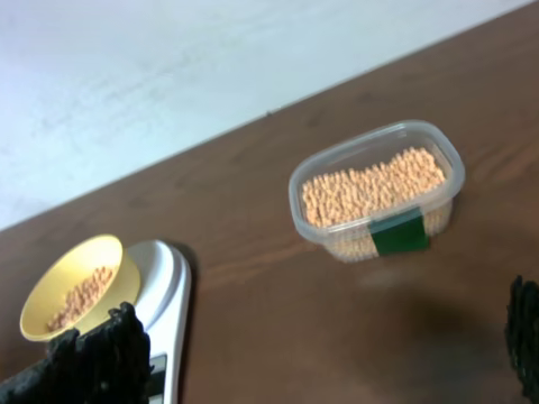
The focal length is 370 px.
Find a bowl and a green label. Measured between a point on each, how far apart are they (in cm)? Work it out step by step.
Bowl: pixel (98, 253), depth ≈ 42.3 cm
Green label: pixel (398, 231), depth ≈ 32.6 cm
Difference in the image plane ≈ 32.9 cm
Depth difference = 42.3 − 32.6 = 9.7 cm
Distance = √(difference in the image plane² + depth difference²) = √(32.9² + 9.7²) = 34.3 cm
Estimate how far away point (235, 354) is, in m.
0.345
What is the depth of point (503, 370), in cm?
8.5
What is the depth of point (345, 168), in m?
0.390
